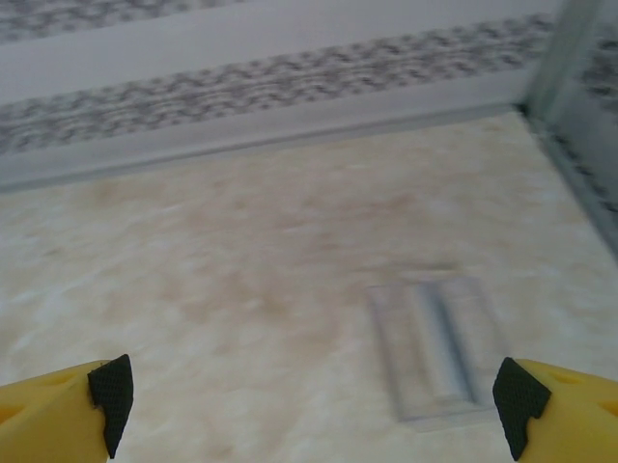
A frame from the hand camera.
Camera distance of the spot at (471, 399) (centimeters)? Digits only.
31.2
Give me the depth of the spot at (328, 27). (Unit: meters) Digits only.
0.418
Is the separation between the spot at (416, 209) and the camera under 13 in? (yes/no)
No.
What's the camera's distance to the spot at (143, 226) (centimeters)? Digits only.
45.4
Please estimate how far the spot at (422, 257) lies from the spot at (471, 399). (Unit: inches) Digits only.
5.5
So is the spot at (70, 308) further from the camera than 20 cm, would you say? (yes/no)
Yes.
